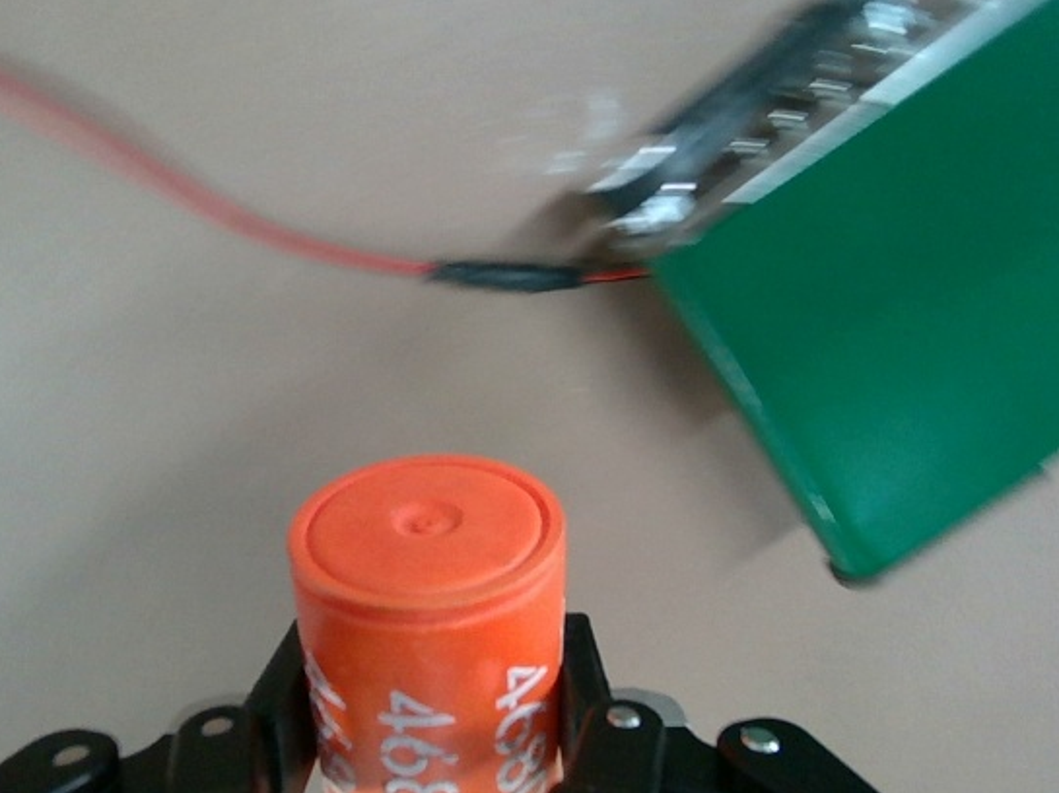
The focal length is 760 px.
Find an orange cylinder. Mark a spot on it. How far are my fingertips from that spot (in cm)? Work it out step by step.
Where the fingertips would meet: pixel (442, 654), depth ≈ 16.4 cm
Orange cylinder: pixel (426, 556), depth ≈ 12.0 cm
Forward = object depth − fingertip depth = 12.0 − 16.4 = -4.4 cm
Right of the fingertips ≈ 0.0 cm
Down from the fingertips ≈ -3.2 cm
Total distance = √(forward² + right² + down²) = √((-4.4)² + 0.0² + (-3.2)²) = 5.4 cm
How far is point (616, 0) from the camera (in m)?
0.265
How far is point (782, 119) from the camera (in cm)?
22.9
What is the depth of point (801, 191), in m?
0.224
